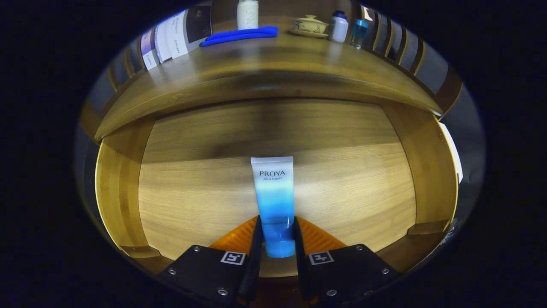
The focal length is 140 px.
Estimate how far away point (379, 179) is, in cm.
16.6
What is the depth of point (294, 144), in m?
0.181
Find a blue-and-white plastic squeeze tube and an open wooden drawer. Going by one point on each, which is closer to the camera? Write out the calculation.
Blue-and-white plastic squeeze tube: pixel (274, 201), depth ≈ 12.2 cm
Open wooden drawer: pixel (192, 188), depth ≈ 15.4 cm
Depths: 12.2 < 15.4
Closer: blue-and-white plastic squeeze tube
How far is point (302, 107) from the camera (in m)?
0.205
